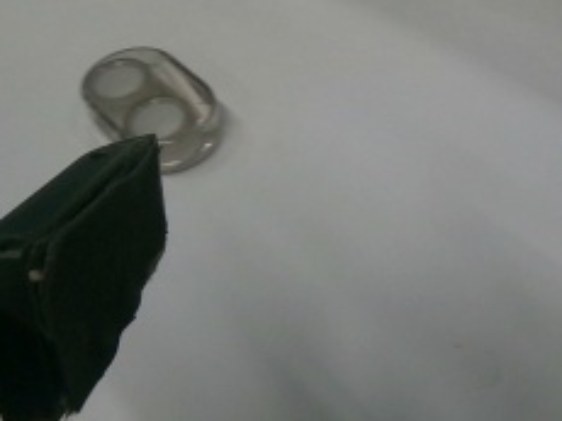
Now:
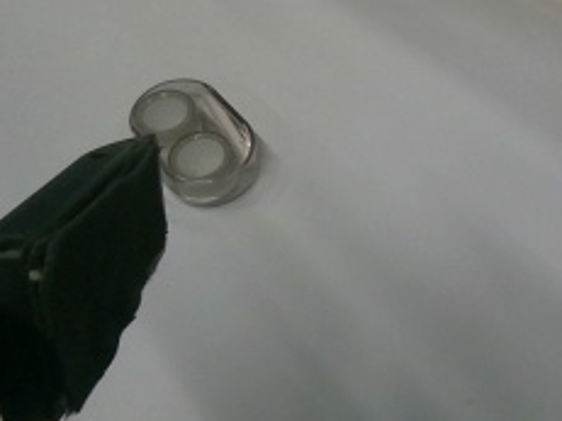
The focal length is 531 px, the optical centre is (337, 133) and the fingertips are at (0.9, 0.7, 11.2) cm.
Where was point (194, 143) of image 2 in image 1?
[151, 108]
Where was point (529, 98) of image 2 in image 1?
[498, 53]
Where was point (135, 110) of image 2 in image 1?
[87, 79]
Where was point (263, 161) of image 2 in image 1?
[226, 126]
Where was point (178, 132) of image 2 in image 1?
[135, 97]
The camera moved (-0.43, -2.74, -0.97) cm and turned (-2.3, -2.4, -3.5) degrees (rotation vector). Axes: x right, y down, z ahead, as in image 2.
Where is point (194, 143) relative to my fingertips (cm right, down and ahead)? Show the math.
In image 1: (151, 108)
Lens distortion: small
Corrected for the turn = (151, 108) rotated by (2.3, 2.4, 3.5) degrees = (178, 77)
Disparity in y = 77 − 143 = -66 px
Pixels from centre = 77 − 133 = -56 px
Depth = (focal length × move down − pixels from centre × move ahead) / disparity = (531 × (-2.74) − (-56) × (-0.97)) / (-66) = (-1454.94 − 54.32) / (-66) = -1509.26 / (-66) = 22.9 cm
Right of the camera = (x − centre x) × depth / focal length = (194 − 337) × 22.9 / 531 = -6.2 cm
Down from the camera = (y − centre y) × depth / focal length = (143 − 133) × 22.9 / 531 = 0.4 cm
Offset = (right, down, depth) − fingertips = (-6.2, 0.4, 22.9) − (0.9, 0.7, 11.2) = (-7.1, -0.3, 11.7) cm
If I closed now, would that point be between the fingertips? no
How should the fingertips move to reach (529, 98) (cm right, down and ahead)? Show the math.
In image 1: (498, 53)
Lens distortion: small
Corrected for the turn = (498, 53) rotated by (2.3, 2.4, 3.5) degrees = (529, 41)
Disparity in y = 41 − 98 = -57 px
Pixels from centre = 41 − 133 = -92 px
Depth = (focal length × move down − pixels from centre × move ahead) / disparity = (531 × (-2.74) − (-92) × (-0.97)) / (-57) = (-1454.94 − 89.24) / (-57) = -1544.18 / (-57) = 27.1 cm
Right of the camera = (x − centre x) × depth / focal length = (529 − 337) × 27.1 / 531 = 9.8 cm
Down from the camera = (y − centre y) × depth / focal length = (98 − 133) × 27.1 / 531 = -1.8 cm
Offset = (right, down, depth) − fingertips = (9.8, -1.8, 27.1) − (0.9, 0.7, 11.2) = (8.9, -2.5, 15.9) cm
If I closed now, would that point be between the fingertips? no
